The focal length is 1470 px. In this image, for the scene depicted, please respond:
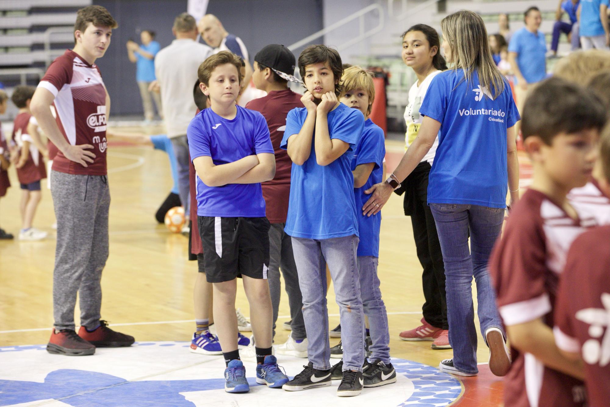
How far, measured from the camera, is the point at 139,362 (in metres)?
7.75

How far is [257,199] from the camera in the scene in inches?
273

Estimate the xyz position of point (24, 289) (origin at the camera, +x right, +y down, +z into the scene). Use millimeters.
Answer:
(-2092, 643, 10937)

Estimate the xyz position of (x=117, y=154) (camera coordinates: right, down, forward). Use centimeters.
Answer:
(-373, -97, 2925)

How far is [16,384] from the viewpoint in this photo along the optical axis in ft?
23.1

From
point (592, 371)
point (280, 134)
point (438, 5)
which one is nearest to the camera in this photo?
point (592, 371)

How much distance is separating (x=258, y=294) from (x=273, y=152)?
74 centimetres

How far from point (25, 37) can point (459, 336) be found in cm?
3582

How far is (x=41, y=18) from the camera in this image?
42062mm

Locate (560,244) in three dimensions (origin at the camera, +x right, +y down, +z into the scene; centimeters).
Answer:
(53, 8, 303)

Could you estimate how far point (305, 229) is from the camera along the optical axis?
657 cm

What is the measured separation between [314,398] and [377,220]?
1028 mm

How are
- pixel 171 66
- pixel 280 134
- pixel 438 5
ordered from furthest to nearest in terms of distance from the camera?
pixel 438 5, pixel 171 66, pixel 280 134

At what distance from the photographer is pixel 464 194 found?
22.0 ft

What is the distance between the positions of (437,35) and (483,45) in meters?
1.62

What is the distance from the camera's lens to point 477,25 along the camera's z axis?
670 cm

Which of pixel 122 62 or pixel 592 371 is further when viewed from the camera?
pixel 122 62

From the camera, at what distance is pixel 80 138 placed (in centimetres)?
808

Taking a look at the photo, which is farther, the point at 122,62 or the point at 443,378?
the point at 122,62

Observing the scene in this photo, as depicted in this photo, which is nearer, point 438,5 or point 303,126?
point 303,126

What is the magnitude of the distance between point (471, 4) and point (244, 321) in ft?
88.3

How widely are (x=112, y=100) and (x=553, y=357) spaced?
40.5m

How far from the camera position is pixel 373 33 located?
4109cm
